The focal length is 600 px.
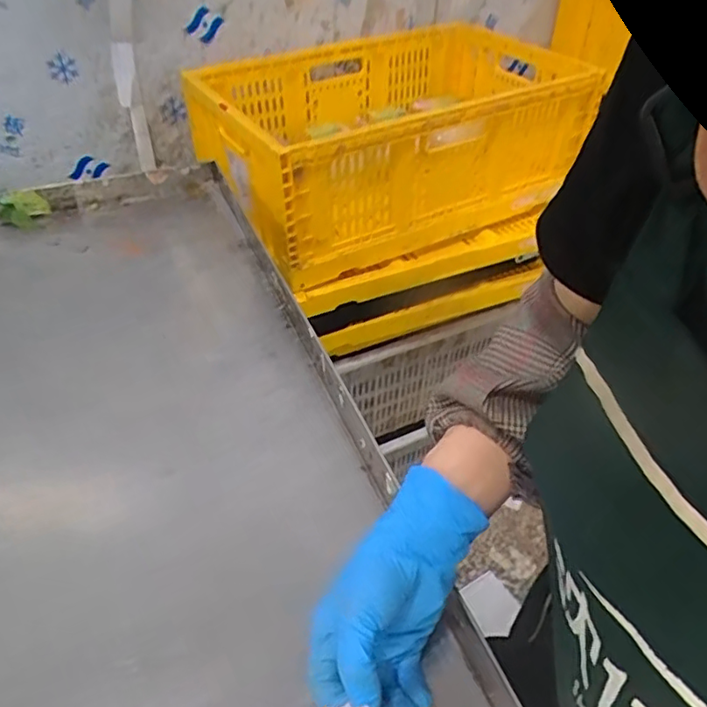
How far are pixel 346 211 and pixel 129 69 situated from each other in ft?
1.577

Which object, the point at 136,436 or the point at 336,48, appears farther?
the point at 336,48

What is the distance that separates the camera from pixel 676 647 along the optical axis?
0.208 meters

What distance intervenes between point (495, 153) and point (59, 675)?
905 millimetres

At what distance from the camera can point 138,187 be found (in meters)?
0.921

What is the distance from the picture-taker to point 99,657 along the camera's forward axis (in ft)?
1.349

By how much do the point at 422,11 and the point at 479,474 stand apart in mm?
1089

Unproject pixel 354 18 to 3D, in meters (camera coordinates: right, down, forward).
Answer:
(0.002, -0.630, 1.121)

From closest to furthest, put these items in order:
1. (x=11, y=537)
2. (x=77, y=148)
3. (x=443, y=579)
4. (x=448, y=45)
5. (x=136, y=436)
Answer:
1. (x=443, y=579)
2. (x=11, y=537)
3. (x=136, y=436)
4. (x=77, y=148)
5. (x=448, y=45)

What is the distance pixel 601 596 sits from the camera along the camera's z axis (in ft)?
0.811

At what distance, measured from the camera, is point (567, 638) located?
296 mm

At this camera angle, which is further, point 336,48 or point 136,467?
point 336,48

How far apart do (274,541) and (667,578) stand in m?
0.332

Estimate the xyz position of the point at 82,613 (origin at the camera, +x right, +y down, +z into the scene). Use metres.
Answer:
(-0.197, 0.190, 0.434)

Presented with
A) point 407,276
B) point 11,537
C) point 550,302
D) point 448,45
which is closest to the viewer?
point 550,302

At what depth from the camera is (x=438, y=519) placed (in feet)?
1.242

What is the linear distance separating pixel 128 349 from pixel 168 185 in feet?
1.203

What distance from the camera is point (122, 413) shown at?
0.608m

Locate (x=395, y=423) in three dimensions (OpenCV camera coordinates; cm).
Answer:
(8.9, 14.9, 127.6)

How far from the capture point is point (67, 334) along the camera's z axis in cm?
69.1

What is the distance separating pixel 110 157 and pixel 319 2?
47.8cm

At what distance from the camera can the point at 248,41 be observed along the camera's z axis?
1.063 metres

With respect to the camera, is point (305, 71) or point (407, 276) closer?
point (407, 276)
